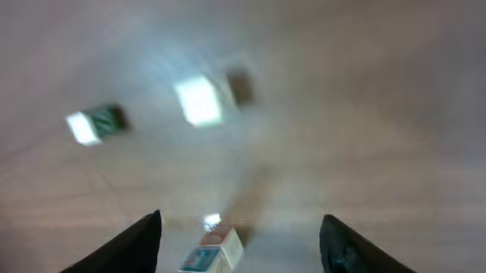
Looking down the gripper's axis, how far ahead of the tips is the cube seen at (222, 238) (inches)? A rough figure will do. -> Looks like 4 in.
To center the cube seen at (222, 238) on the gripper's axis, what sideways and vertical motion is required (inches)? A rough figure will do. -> Slide 1 in to the left and 5 in down.
